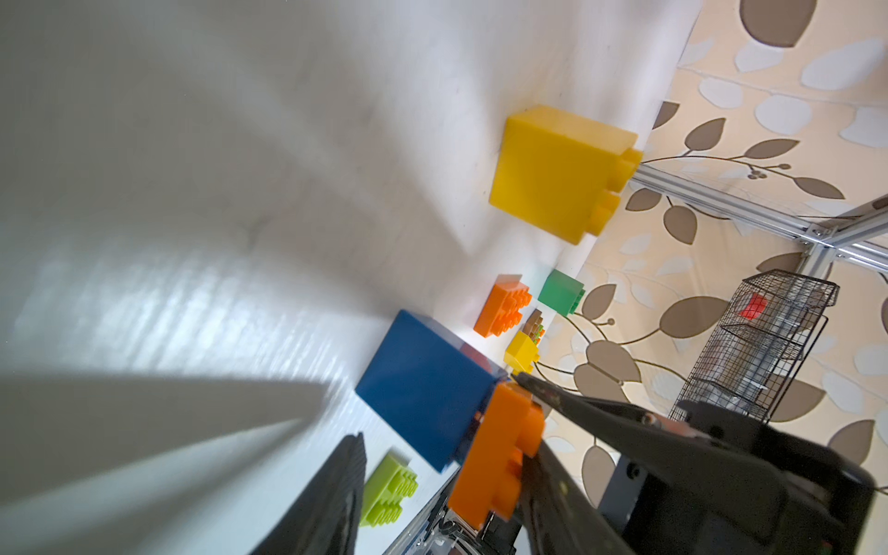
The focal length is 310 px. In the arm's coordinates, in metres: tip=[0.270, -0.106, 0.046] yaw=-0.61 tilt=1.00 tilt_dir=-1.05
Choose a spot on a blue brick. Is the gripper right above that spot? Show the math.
Blue brick: at (428, 388)
Going straight down, the gripper lands at: (426, 437)
Error right in the picture ≈ 0.009 m
Error up in the picture ≈ 0.009 m
Picture right, in the arm's axes = (cos(yaw), sin(yaw)) = (cos(-0.61), sin(-0.61)) = (0.820, -0.573)
Picture up, in the arm's axes = (-sin(yaw), cos(yaw)) = (0.573, 0.820)
Move = error right · picture right + error up · picture up = 0.009 · (0.820, -0.573) + 0.009 · (0.573, 0.820) = (0.013, 0.002) m
Goal = tip + move = (0.270, -0.106) + (0.013, 0.002) = (0.283, -0.104) m
Distance to move = √(0.013² + 0.002²) = 0.013 m
Lined up (within 0.02 m)? 0.013 < 0.02, so yes
